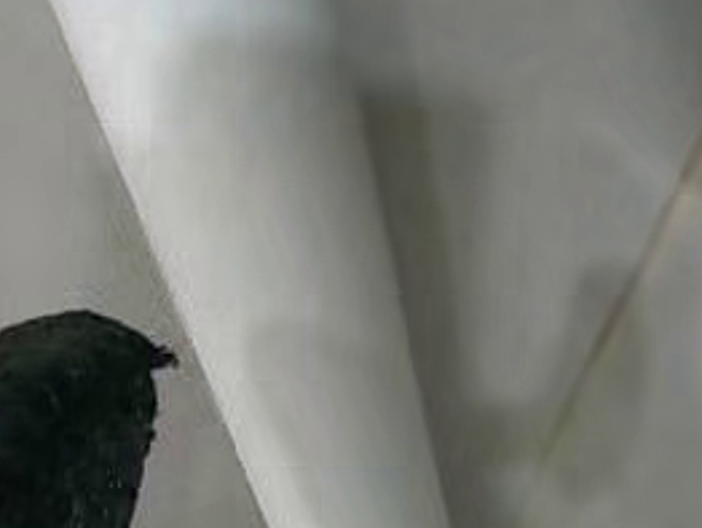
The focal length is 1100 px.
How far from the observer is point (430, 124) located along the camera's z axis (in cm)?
29.1

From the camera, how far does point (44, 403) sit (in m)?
0.084

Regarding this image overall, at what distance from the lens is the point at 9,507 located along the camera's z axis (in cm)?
7.4

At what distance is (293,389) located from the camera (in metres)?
0.235
